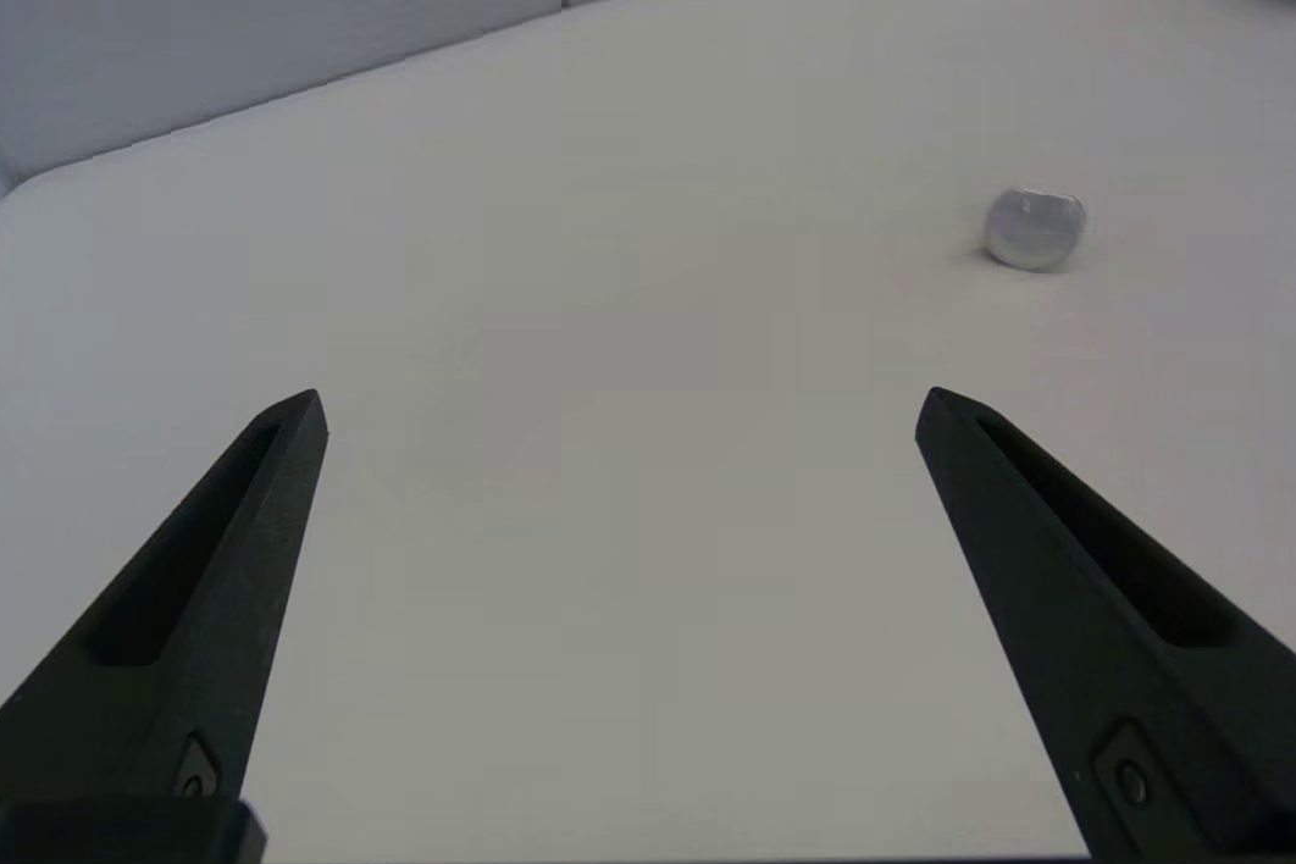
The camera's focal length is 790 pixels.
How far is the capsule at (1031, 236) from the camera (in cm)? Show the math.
Real size: about 3.1 cm
Edge pixels: (1026, 270), (1040, 191)
Apparent size = sqrt((1040 - 1026)^2 + (270 - 191)^2) = 80 px
Distance from the camera = focal length * real size / apparent size = 790 * 3.1 / 80 = 30.6 cm
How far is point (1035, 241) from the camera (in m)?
0.32
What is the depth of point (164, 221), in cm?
49.0
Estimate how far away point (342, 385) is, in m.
0.38
